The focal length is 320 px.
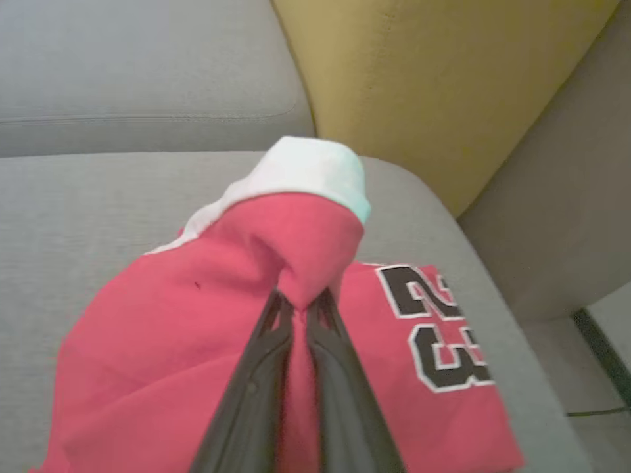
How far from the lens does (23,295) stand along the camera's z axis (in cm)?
20.3

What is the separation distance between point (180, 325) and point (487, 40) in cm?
44.7

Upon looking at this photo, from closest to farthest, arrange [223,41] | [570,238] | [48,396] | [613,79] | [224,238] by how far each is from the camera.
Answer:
1. [224,238]
2. [48,396]
3. [613,79]
4. [570,238]
5. [223,41]

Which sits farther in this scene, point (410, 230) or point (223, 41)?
point (223, 41)

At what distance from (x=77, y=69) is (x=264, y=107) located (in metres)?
0.267

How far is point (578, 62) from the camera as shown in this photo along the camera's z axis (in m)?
0.445

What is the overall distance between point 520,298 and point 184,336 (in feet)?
2.156

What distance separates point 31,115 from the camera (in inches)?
15.51

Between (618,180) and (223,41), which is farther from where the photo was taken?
(223,41)

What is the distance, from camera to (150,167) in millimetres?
322

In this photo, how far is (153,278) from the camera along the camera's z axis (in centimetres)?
12.7

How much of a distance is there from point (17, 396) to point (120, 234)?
0.130m

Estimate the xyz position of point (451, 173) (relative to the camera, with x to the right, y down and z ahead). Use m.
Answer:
(0.221, -0.102, 0.548)

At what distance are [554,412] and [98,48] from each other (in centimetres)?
70.1

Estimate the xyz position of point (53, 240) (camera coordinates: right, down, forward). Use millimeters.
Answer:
(-204, 2, 237)

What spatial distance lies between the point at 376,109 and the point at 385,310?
12.19 inches

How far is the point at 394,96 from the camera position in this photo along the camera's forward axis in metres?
0.424

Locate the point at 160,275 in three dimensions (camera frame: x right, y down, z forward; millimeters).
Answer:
(-63, 16, 126)

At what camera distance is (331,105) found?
49.1 centimetres

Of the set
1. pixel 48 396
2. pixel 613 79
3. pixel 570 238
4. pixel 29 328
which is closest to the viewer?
pixel 48 396

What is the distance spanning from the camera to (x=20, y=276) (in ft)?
0.694

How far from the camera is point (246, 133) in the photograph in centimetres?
47.2

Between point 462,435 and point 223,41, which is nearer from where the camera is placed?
point 462,435
